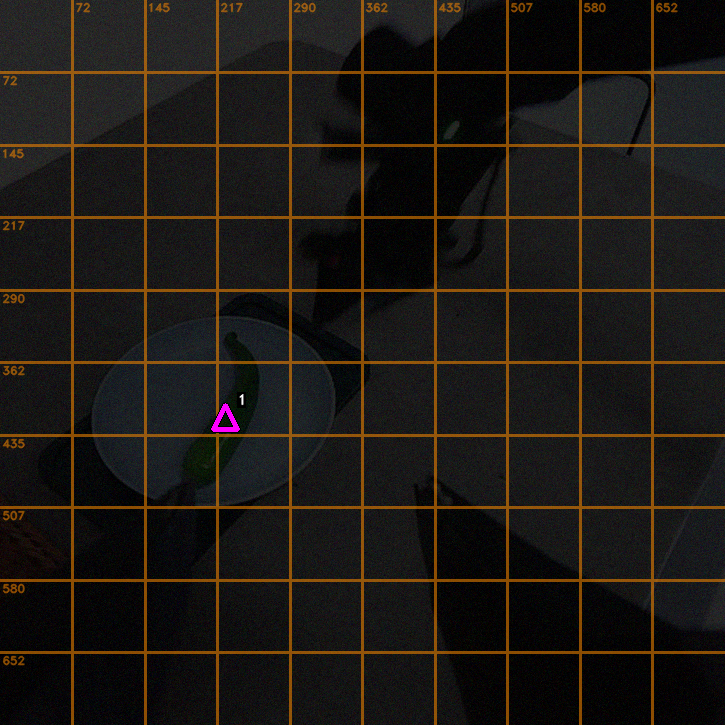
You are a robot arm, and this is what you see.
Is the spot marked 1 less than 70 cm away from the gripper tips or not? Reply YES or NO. YES.
